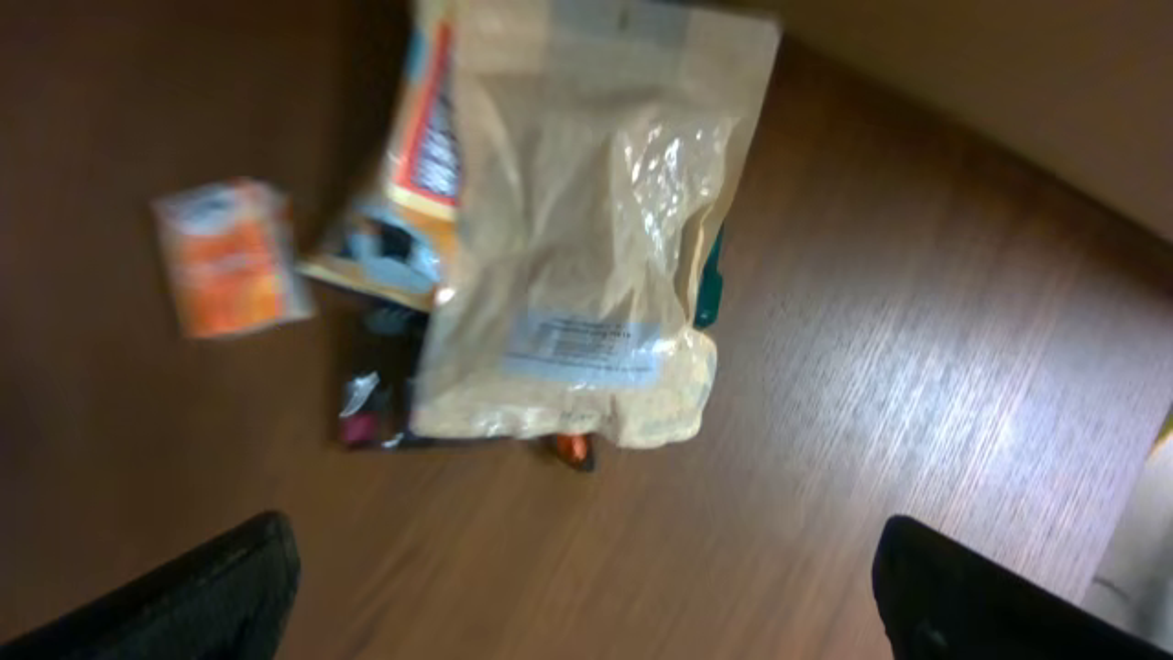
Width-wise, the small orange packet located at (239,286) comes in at seven centimetres.
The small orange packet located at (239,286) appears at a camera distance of thirty-five centimetres.
